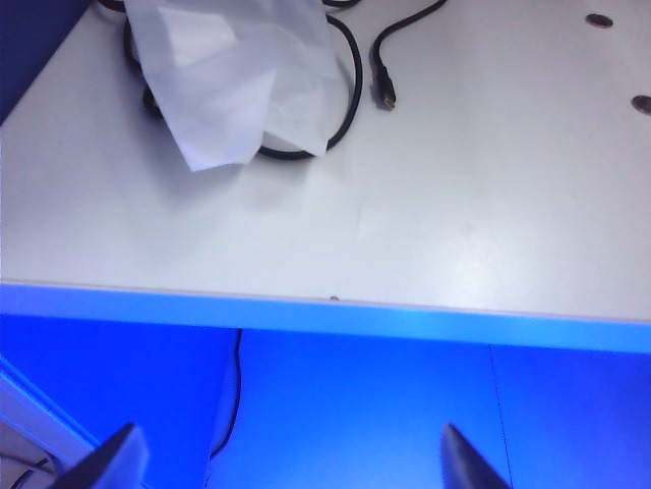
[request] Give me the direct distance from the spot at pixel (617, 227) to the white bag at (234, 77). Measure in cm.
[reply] Estimated: 18.7cm.
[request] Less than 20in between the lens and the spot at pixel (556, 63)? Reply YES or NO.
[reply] YES
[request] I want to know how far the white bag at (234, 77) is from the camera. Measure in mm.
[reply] Approximately 206mm.
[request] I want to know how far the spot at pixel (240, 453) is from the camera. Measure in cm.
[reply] It's roughly 79.9cm from the lens.
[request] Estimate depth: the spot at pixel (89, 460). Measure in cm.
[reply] 8.2cm from the camera.
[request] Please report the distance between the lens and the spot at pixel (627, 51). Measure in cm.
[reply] 31.1cm or so.
